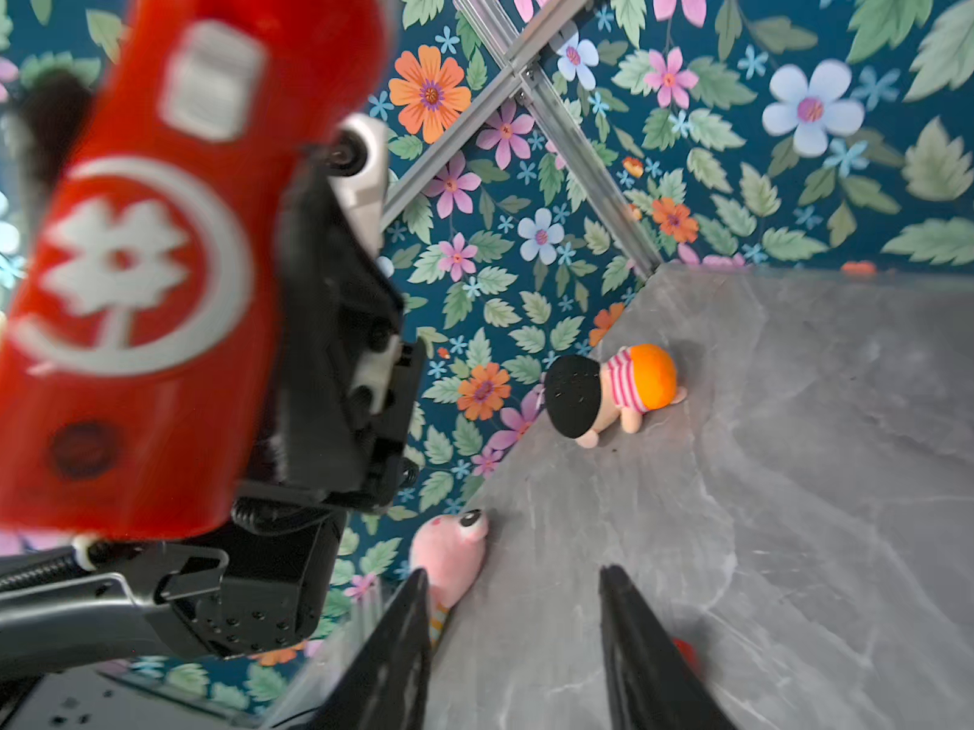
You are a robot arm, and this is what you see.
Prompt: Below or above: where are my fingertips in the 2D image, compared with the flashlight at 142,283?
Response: The fingertips appear below the flashlight at 142,283 in the 2D image.

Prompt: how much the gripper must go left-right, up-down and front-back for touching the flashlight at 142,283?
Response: For the jaws to reach the flashlight at 142,283, they need to travel 57 millimetres to the left, 69 millimetres up and 1 millimetre back.

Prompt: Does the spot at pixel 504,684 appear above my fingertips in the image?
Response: No.

